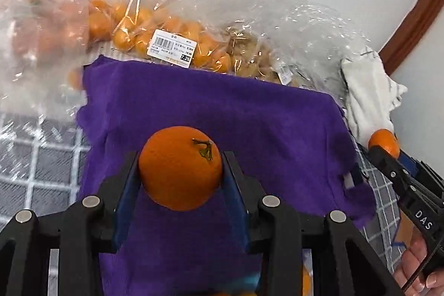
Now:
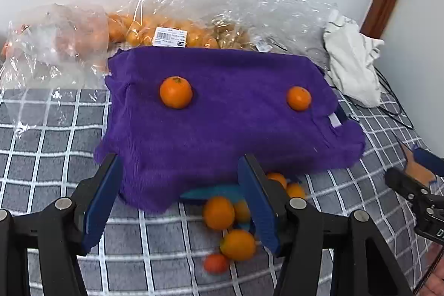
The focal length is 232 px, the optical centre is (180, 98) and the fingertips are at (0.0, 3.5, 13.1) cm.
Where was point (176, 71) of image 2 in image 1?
[177, 105]
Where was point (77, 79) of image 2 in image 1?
[38, 99]
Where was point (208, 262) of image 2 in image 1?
out of view
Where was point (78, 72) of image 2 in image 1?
[41, 88]
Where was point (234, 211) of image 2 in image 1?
out of view
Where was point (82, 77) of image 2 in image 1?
[46, 97]
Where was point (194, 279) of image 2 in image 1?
out of view
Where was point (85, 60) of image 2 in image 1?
[52, 68]
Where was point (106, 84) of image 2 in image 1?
[77, 121]
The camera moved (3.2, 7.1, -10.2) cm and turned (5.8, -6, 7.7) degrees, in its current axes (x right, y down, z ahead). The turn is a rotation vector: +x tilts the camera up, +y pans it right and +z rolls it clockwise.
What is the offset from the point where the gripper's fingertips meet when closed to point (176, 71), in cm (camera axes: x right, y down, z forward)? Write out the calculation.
In image 1: (177, 105)
Lens distortion: small
With the camera's turn undone = (177, 105) rotated by (-5.8, 6, -7.7) degrees = (204, 127)
Disparity in y = 127 − 71 = 56 px
Pixels from centre = 127 − 98 = 29 px
Depth = (focal length × move down − pixels from centre × move ahead) ÷ disparity = (232 × 7.1 − 29 × (-10.2)) ÷ 56 = (1647.2 − (-295.8)) ÷ 56 = 1943 ÷ 56 = 34.7 cm
Right of the camera = (x − centre x) × depth ÷ focal length = (176 − 180) × 34.7 ÷ 232 = -0.6 cm
Down from the camera = (y − centre y) × depth ÷ focal length = (71 − 98) × 34.7 ÷ 232 = -4.0 cm
From the fingertips = (right, down, depth) − fingertips = (-0.6, -4.0, 34.7) − (0.0, 3.5, 13.1) = (-0.6, -7.5, 21.6) cm
Between the fingers? no
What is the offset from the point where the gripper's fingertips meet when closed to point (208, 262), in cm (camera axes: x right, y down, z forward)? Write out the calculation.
In image 1: out of view, so can't triangulate
Depth ≈ 17.4 cm
Right of the camera ≈ 2.6 cm
Down from the camera ≈ 15.1 cm
From the fingertips = (right, down, depth) − fingertips = (2.6, 15.1, 17.4) − (0.0, 3.5, 13.1) = (2.6, 11.6, 4.3) cm
Between the fingers? no
